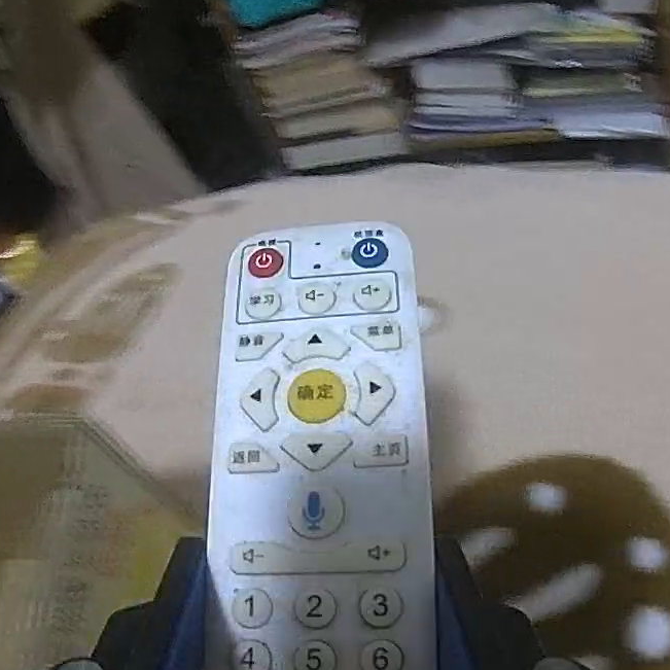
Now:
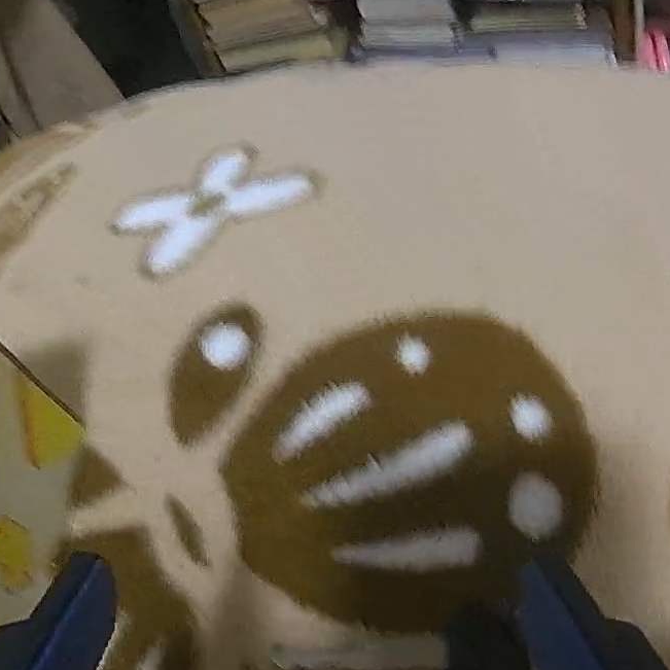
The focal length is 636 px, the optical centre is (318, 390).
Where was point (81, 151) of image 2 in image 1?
[173, 247]
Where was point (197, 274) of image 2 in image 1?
hidden
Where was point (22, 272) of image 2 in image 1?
[135, 383]
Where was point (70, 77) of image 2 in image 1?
[131, 146]
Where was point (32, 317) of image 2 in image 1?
[154, 434]
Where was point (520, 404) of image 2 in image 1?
[634, 539]
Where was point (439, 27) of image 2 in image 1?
[495, 95]
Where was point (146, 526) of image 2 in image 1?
hidden
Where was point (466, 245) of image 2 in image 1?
[579, 381]
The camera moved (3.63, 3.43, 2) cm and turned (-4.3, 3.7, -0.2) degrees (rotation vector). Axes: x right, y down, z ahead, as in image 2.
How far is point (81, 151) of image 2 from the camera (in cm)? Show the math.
Same point in image 1: (173, 247)
Lens distortion: too large to triangulate
Depth by eye ≈ 40.5 cm
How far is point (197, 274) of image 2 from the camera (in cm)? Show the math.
Same point in image 1: hidden, so can't triangulate
Depth by eye ≈ 27.2 cm
